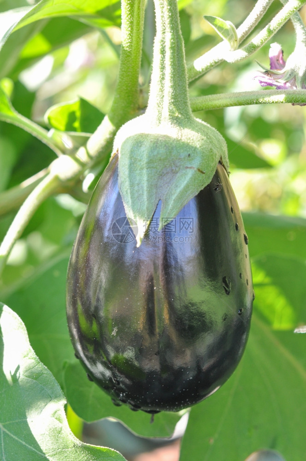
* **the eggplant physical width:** 96 millimetres
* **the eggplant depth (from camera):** 398 millimetres
